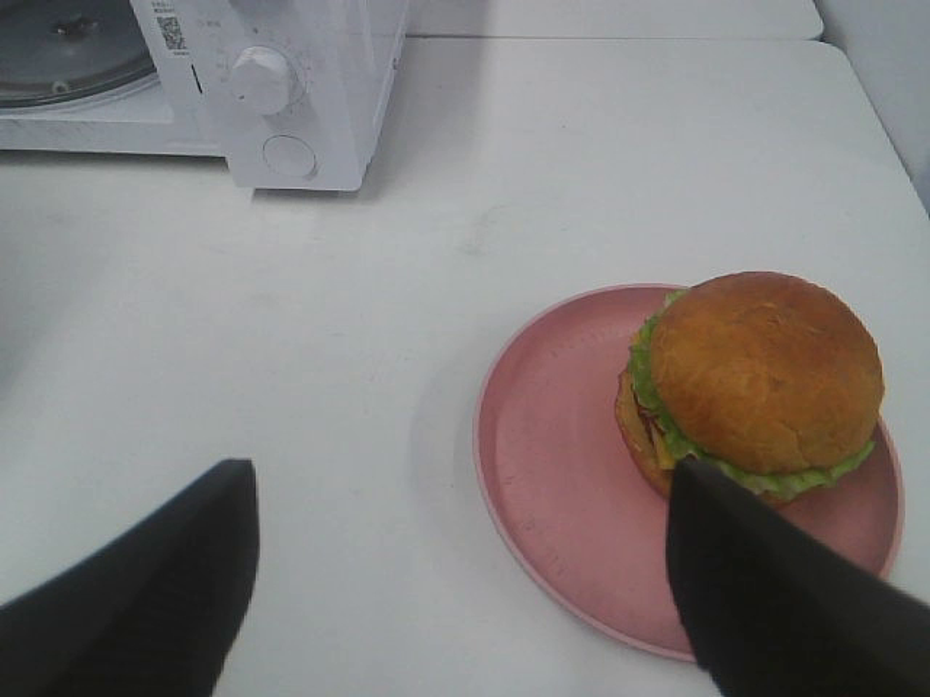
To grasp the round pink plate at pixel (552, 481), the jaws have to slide right.
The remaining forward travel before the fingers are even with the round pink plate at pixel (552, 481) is 22.6cm.
